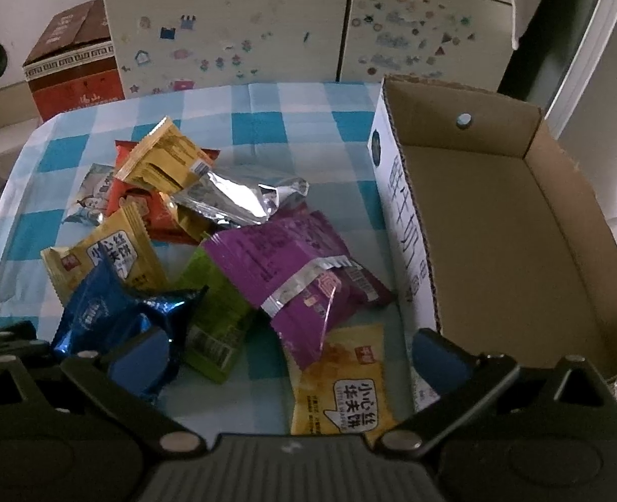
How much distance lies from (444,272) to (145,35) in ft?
1.261

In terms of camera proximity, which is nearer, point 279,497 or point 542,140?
point 279,497

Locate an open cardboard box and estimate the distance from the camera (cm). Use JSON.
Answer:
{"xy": [508, 245], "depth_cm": 30.4}

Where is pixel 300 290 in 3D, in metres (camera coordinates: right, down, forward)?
(-0.004, 0.022, 0.209)

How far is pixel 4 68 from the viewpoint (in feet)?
2.144

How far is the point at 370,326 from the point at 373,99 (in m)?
0.297

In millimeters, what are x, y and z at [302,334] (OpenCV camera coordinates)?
(-3, 45, 202)

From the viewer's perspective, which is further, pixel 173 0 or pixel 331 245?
pixel 173 0

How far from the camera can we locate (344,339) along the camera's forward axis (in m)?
0.244

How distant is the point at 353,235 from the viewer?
1.008 feet

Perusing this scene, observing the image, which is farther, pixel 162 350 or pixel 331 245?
pixel 331 245

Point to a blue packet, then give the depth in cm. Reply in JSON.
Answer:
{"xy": [112, 311], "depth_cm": 19.1}

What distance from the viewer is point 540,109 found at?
1.084 feet

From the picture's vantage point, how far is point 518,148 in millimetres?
369

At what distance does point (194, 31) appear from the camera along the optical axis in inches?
13.74

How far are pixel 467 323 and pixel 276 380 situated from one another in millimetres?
145

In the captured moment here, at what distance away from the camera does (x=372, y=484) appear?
47 millimetres

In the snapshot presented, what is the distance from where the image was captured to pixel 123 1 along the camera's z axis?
0.964 feet

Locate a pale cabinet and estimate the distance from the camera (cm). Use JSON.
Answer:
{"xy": [304, 27], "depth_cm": 37.3}

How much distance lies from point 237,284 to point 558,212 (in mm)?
322
